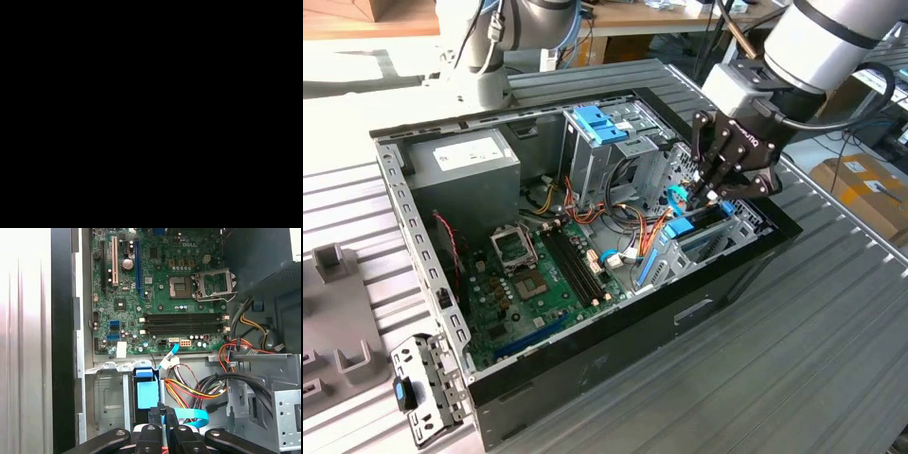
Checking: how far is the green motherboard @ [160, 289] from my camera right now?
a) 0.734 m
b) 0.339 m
b
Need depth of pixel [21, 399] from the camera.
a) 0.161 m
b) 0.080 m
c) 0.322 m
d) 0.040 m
c
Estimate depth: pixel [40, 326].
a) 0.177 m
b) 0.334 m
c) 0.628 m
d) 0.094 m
b
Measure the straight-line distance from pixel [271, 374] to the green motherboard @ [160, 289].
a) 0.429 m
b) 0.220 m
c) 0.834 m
b
